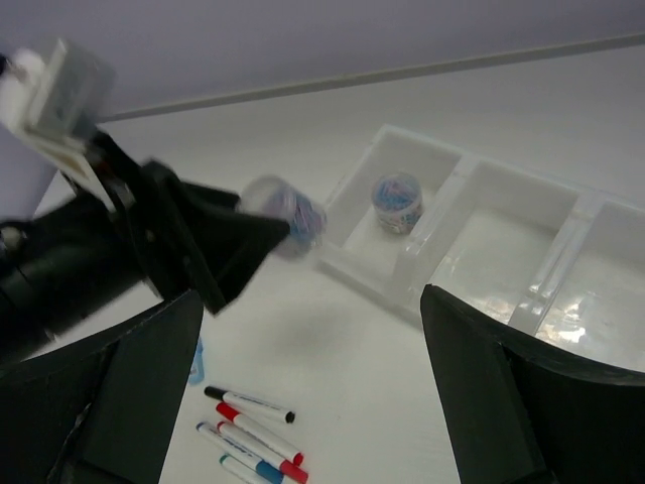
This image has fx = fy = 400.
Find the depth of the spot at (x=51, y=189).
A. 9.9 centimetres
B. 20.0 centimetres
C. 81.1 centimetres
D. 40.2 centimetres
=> C. 81.1 centimetres
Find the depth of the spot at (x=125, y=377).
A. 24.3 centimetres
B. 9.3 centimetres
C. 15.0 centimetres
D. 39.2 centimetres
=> B. 9.3 centimetres
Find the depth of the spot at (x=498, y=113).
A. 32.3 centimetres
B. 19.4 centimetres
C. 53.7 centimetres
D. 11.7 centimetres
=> C. 53.7 centimetres
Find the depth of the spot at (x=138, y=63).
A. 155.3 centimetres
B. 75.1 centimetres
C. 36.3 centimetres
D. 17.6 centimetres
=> B. 75.1 centimetres
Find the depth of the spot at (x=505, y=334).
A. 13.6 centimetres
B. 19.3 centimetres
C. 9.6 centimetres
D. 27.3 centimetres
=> C. 9.6 centimetres
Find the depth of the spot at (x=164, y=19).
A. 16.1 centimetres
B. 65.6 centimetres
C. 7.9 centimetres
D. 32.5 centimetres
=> B. 65.6 centimetres
